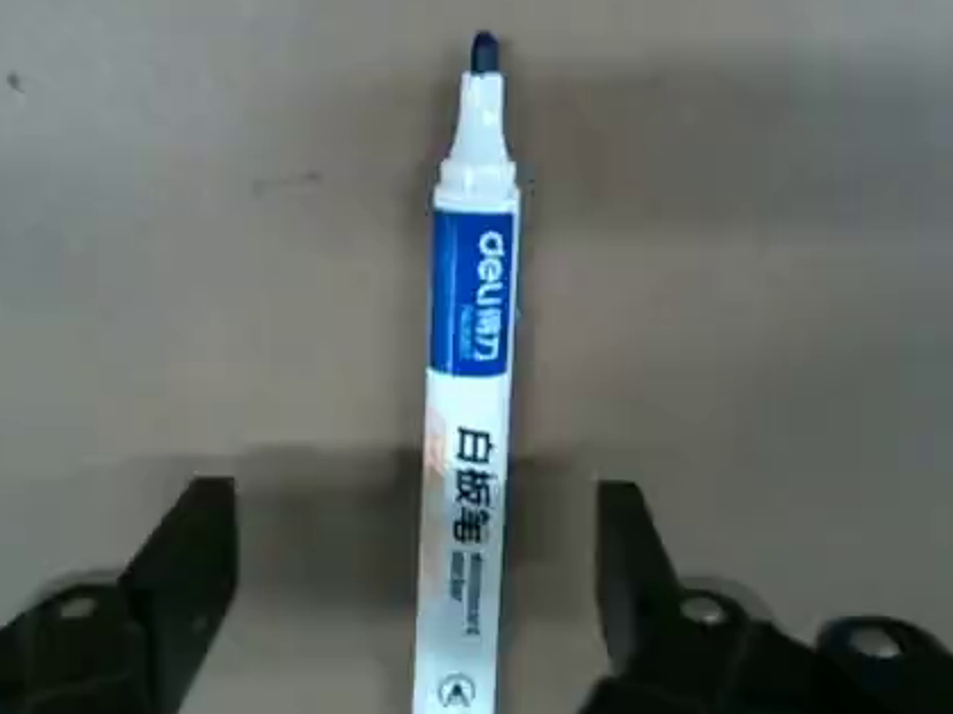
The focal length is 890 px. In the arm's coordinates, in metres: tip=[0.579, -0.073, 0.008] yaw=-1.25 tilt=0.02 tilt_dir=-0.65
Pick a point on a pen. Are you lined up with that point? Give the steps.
Pen: pixel (467, 421)
Spot straight below the gripper: (418, 514)
Gap right in the image ~ 0.009 m
Gap up in the image ~ 0.019 m
Image right, in the arm's axes = (cos(yaw), sin(yaw)) = (cos(-1.25), sin(-1.25)) = (0.315, -0.949)
Image up, in the arm's axes = (-sin(yaw), cos(yaw)) = (0.949, 0.315)
Move = gap right * image right + gap up * image up = 0.009 * (0.315, -0.949) + 0.019 * (0.949, 0.315) = (0.021, -0.003) m
New position = tip + move = (0.579, -0.073) + (0.021, -0.003) = (0.600, -0.076) m
Length of the move = sqrt(0.021**2 + (-0.003)**2) = 0.021 m
Lined up (within 0.02 m)? 0.021 >= 0.02, so no
